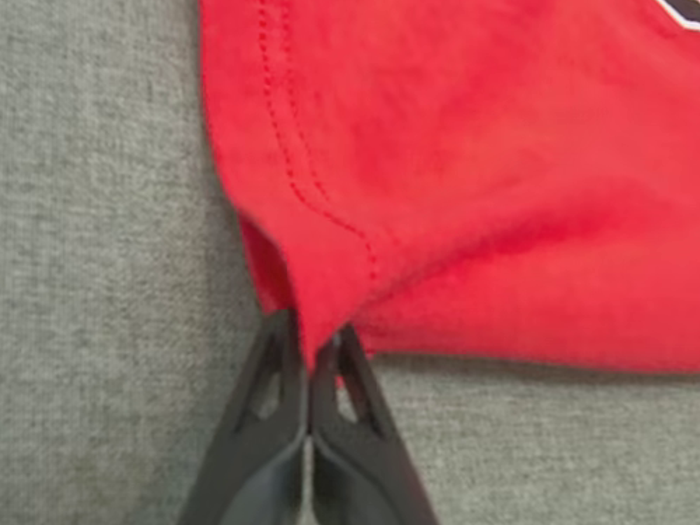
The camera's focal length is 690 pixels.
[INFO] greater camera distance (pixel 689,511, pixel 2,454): pixel 689,511
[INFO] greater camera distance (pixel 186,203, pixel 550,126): pixel 550,126
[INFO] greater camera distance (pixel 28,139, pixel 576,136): pixel 576,136
